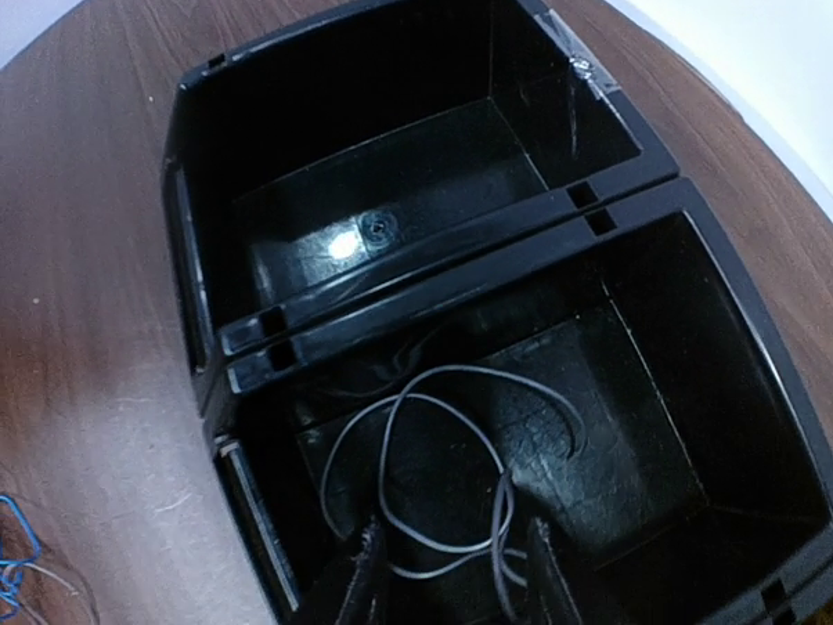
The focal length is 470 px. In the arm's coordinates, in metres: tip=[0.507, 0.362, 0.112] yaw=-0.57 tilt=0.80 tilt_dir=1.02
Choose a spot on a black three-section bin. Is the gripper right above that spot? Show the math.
Black three-section bin: pixel (413, 183)
Where the gripper would land: (463, 511)
Error right in the image: about -0.020 m
Error up in the image: about 0.144 m
Image right, in the arm's axes = (cos(yaw), sin(yaw)) = (cos(-0.57), sin(-0.57)) = (0.842, -0.540)
Image up, in the arm's axes = (-sin(yaw), cos(yaw)) = (0.540, 0.842)
Move = error right * image right + error up * image up = -0.020 * (0.842, -0.540) + 0.144 * (0.540, 0.842) = (0.061, 0.132) m
Target = tip + move = (0.507, 0.362) + (0.061, 0.132) = (0.568, 0.494) m
Length of the move = sqrt(0.061^2 + 0.132^2) = 0.145 m
Lined up (within 0.02 m)? 0.145 >= 0.02, so no
